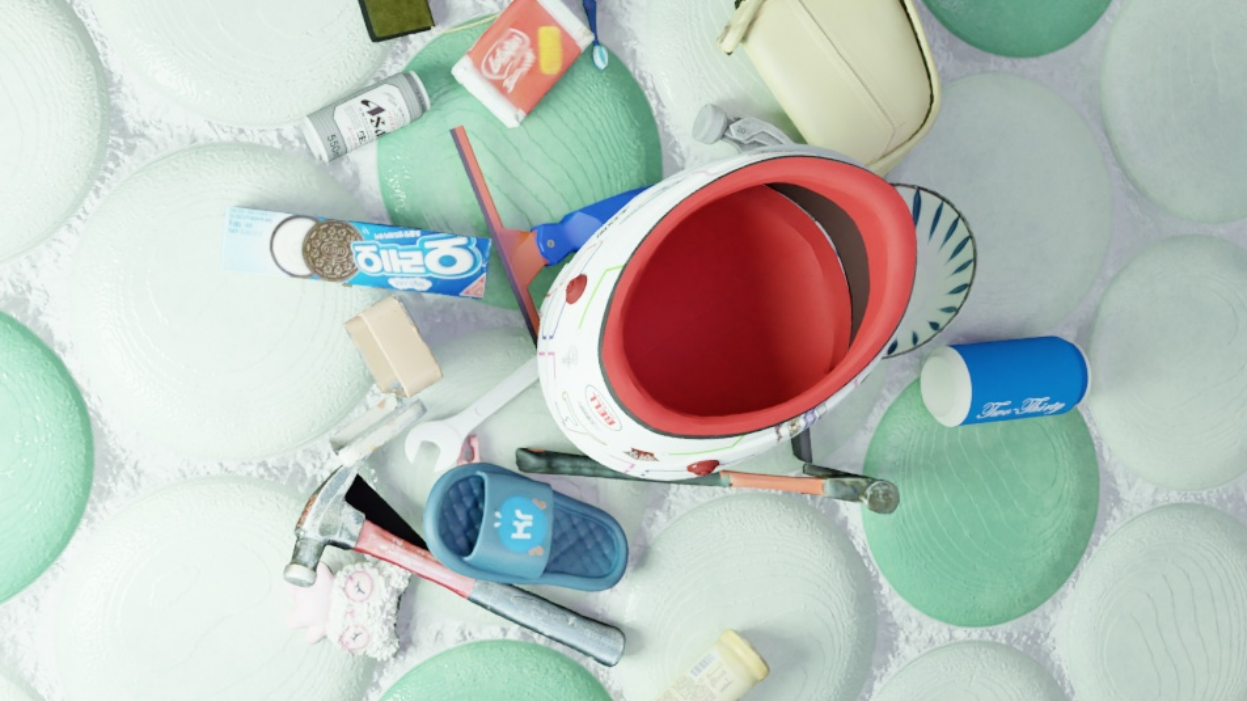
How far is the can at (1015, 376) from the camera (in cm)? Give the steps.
Endpoints: (920, 390), (1088, 371)
Real size: about 16.6 cm
Apparent size = sqrt((1088 - 920)^2 + (390 - 371)^2) = 169 px
Focal length: about 1200 px
Distance = focal length * real size / apparent size = 1200 * 16.6 / 169 = 117.9 cm
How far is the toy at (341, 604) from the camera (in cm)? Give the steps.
Endpoints: (287, 589), (406, 589)
Real size: about 10.4 cm
Apparent size = 406 - 287 = 119 px
Distance = focal length * real size / apparent size = 1200 * 10.4 / 119 = 104.9 cm
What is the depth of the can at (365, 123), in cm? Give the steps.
Endpoints: (307, 145), (425, 87)
Real size: about 11.4 cm
Apparent size = sqrt((425 - 307)^2 + (145 - 87)^2) = 131 px
Distance = focal length * real size / apparent size = 1200 * 11.4 / 131 = 104.4 cm
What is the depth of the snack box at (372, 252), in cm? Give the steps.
Endpoints: (223, 236), (489, 271)
Real size: about 23.0 cm
Apparent size = sqrt((489 - 223)^2 + (271 - 236)^2) = 268 px
Distance = focal length * real size / apparent size = 1200 * 23.0 / 268 = 103.0 cm
